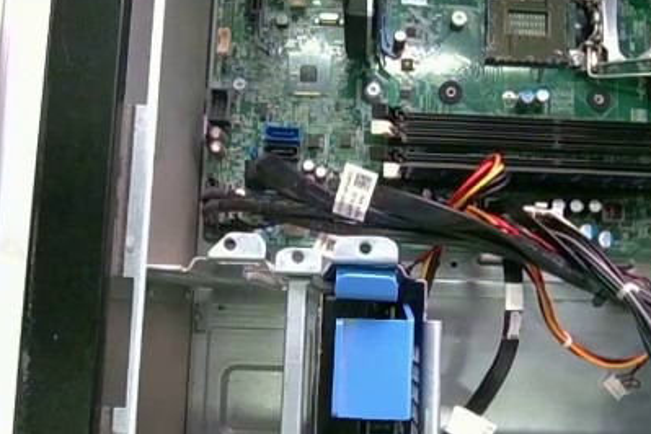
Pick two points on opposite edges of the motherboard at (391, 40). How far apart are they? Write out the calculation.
True span: about 21.3 cm
Edge pixels: (214, 31), (643, 53)
Apparent span = sqrt((643 - 214)^2 + (53 - 31)^2) = 430 px
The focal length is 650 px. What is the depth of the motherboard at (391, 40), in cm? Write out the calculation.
Depth = focal length * true span / apparent span = 650 * 21.3 / 430 = 32.2 cm
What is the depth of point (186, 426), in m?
0.313
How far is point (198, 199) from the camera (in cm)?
31.3
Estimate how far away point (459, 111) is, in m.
0.321
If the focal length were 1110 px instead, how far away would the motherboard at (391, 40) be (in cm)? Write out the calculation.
Depth = focal length * true span / apparent span = 1110 * 21.3 / 430 = 55.0 cm
